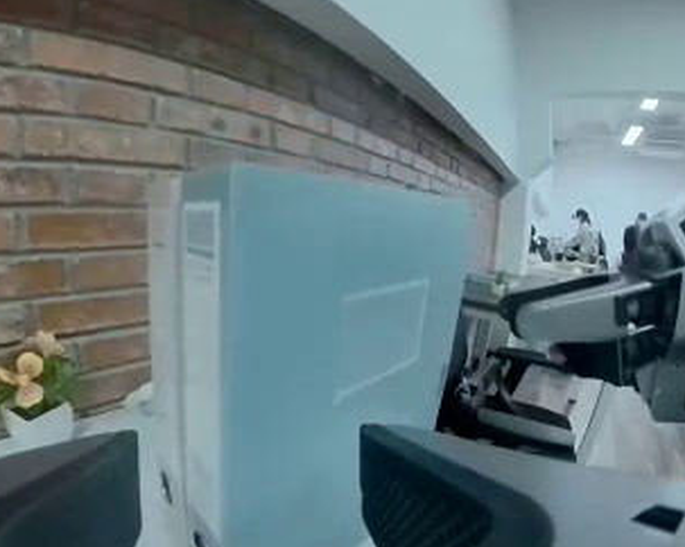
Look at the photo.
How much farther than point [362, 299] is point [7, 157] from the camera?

about 5.5 cm

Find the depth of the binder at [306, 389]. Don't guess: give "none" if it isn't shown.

about 18.4 cm

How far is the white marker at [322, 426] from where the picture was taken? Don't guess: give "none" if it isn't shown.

none

